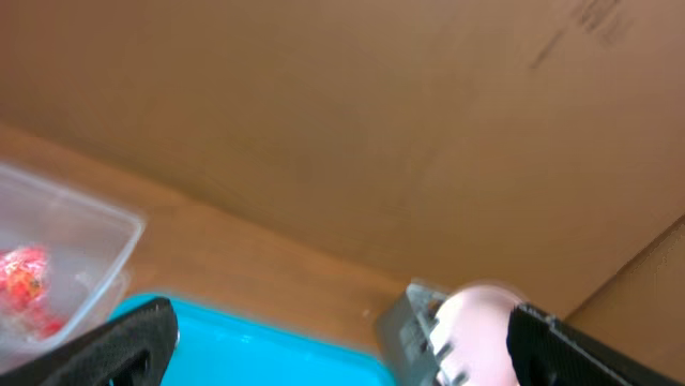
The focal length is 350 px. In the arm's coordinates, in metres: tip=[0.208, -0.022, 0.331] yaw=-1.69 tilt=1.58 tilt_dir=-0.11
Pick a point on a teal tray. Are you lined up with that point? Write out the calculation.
Teal tray: pixel (233, 353)
Going straight down, the gripper lands: below the image
Error right in the image ≈ 0.041 m
Error up in the image ≈ 0.249 m
Image right, in the arm's axes = (cos(yaw), sin(yaw)) = (cos(-1.69), sin(-1.69)) = (-0.119, -0.993)
Image up, in the arm's axes = (-sin(yaw), cos(yaw)) = (0.993, -0.119)
Move = error right * image right + error up * image up = 0.041 * (-0.119, -0.993) + 0.249 * (0.993, -0.119) = (0.242, -0.070) m
Target = tip + move = (0.208, -0.022) + (0.242, -0.070) = (0.450, -0.092) m
Length of the move = sqrt(0.242^2 + (-0.070)^2) = 0.252 m
Lined up (within 0.02 m)? 0.252 >= 0.02, so no
